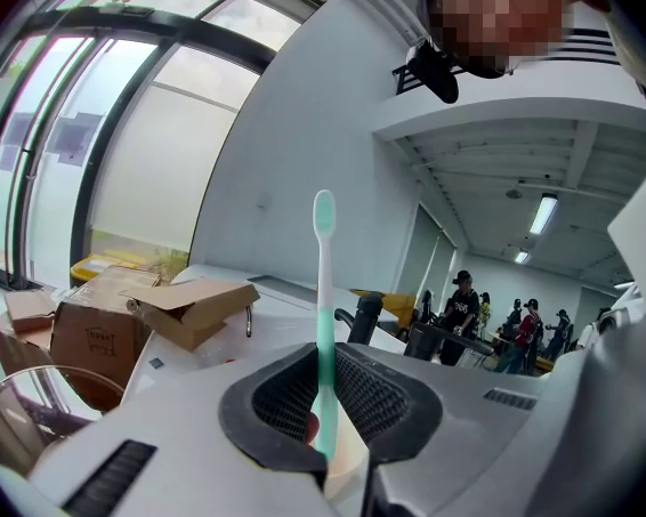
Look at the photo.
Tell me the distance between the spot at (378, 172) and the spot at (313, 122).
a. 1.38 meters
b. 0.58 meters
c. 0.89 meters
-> c
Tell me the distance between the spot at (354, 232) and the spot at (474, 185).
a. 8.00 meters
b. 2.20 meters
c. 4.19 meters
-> b
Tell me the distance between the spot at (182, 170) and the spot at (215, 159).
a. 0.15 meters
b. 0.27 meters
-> b
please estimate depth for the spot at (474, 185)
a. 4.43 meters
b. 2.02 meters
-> b
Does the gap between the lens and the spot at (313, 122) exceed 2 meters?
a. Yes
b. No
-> b
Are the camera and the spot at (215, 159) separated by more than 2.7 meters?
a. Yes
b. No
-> b
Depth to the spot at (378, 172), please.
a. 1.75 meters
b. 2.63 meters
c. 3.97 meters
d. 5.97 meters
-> a
